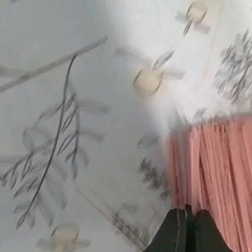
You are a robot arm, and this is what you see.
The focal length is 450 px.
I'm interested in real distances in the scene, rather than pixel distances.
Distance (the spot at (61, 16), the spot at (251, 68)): 6cm
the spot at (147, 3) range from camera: 15cm
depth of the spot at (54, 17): 15cm
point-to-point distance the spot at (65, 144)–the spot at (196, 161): 4cm
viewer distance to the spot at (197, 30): 15cm
